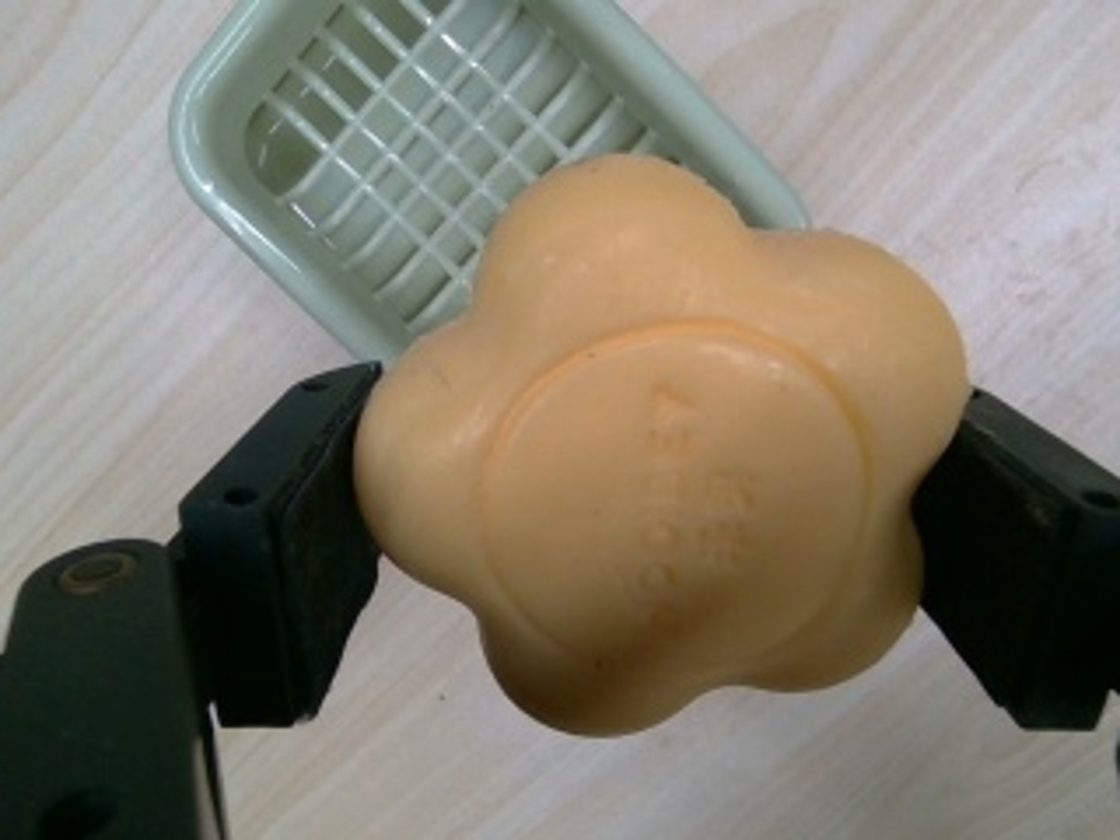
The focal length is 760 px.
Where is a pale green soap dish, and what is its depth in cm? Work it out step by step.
Position in the image: (376, 113)
Edge pixels: (211, 214), (674, 64)
Apparent span = sqrt((674 - 211)^2 + (214 - 64)^2) = 487 px
Actual span: about 9.9 cm
Depth = focal length * actual span / apparent span = 760 * 9.9 / 487 = 15.4 cm
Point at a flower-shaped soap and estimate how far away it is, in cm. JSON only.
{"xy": [649, 446], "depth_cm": 7.3}
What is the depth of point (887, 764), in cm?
20.3
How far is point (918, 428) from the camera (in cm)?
7.9
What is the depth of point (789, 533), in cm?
7.6
